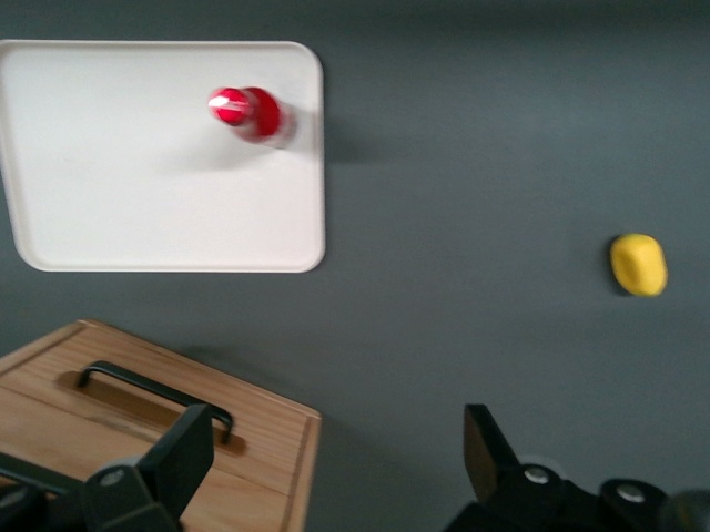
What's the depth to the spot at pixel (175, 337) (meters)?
0.564 m
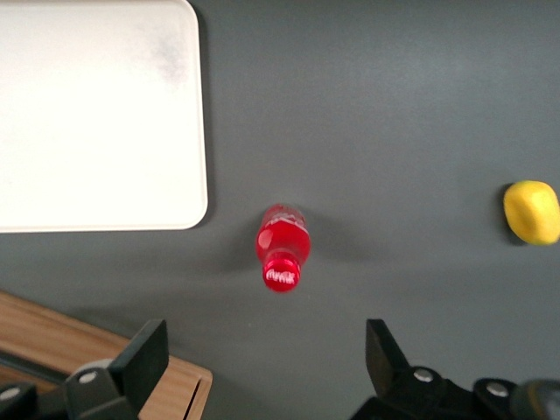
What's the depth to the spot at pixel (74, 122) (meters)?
0.397 m
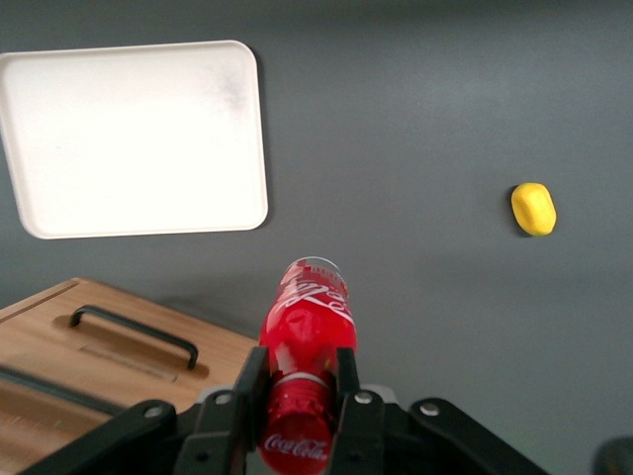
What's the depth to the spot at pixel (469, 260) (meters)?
0.594 m
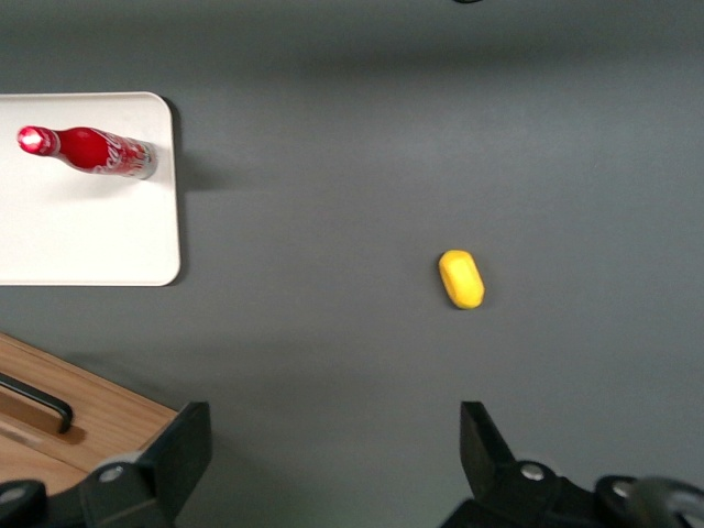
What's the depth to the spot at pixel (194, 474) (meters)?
0.125 m
